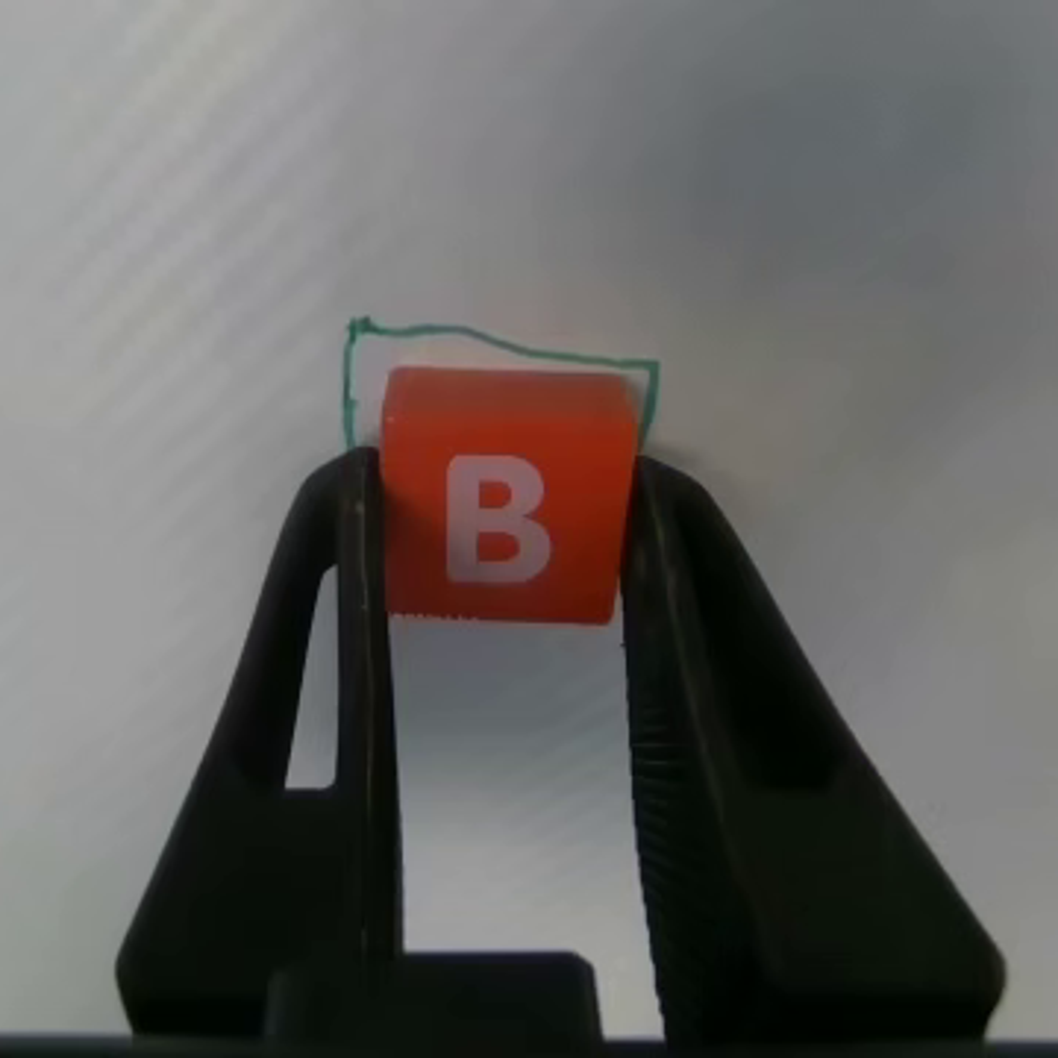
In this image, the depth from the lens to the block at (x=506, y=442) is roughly 10.9 cm.
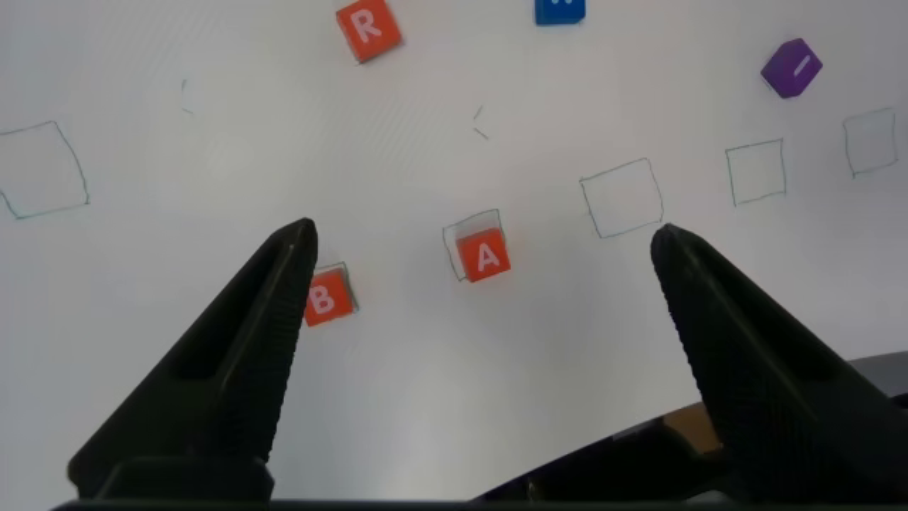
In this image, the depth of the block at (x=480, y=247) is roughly 31.1 cm.
